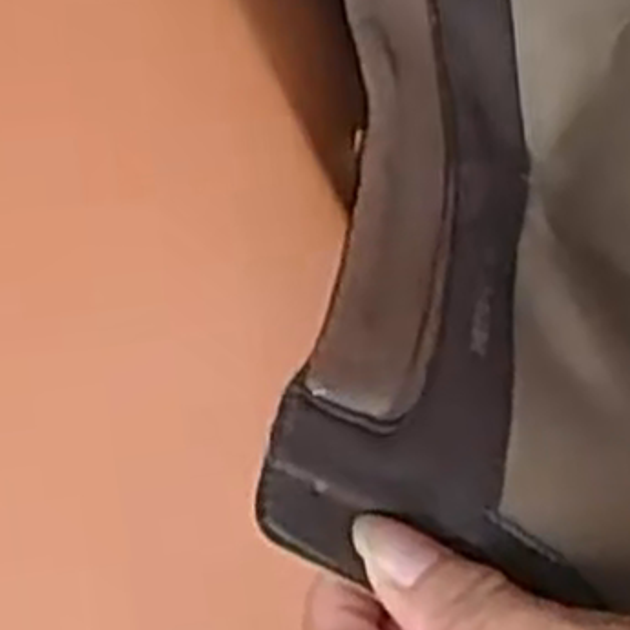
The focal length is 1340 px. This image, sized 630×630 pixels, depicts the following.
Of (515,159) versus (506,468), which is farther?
(515,159)

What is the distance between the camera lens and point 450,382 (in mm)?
287

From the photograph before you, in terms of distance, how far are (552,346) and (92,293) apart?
11.3 cm

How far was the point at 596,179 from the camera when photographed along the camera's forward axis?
352mm

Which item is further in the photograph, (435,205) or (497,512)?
(435,205)

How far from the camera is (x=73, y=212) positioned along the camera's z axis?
1.097 feet

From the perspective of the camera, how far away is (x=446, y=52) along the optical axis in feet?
1.156

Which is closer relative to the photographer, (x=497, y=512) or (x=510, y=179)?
(x=497, y=512)

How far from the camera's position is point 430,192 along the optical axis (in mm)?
321

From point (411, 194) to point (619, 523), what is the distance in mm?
91

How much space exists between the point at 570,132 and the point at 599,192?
0.018 meters

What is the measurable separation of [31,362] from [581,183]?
147 millimetres

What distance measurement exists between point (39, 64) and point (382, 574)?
15.8 centimetres

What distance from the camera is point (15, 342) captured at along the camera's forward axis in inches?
12.91

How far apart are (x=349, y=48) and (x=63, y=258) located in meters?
0.092

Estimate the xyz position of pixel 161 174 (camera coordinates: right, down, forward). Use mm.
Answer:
(-38, -35, 338)

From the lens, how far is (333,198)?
1.100ft

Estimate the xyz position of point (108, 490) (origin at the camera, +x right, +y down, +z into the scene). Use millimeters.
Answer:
(-49, 41, 322)

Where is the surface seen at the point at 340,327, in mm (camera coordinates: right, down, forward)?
(6, 3, 284)

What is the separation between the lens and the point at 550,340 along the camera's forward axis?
308mm

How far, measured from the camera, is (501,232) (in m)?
0.323
